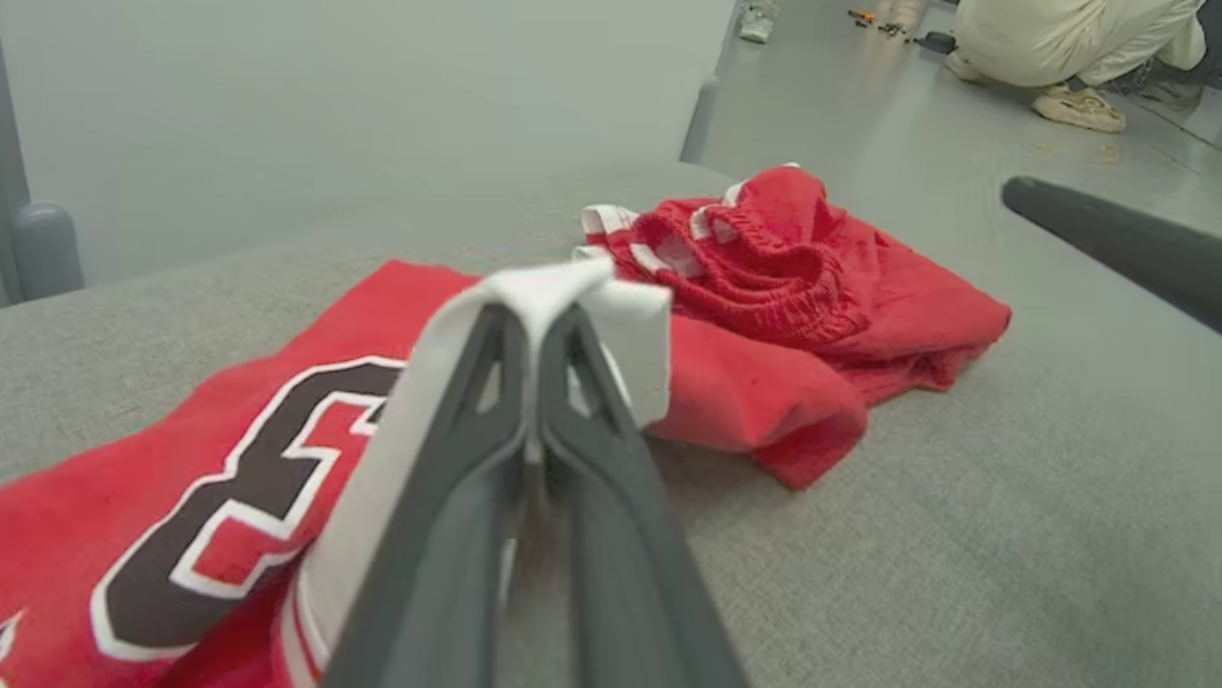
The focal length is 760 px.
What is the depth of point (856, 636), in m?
0.220
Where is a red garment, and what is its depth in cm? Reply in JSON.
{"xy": [781, 268], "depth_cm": 33.6}
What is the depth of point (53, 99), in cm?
54.3
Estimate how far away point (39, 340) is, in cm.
28.5
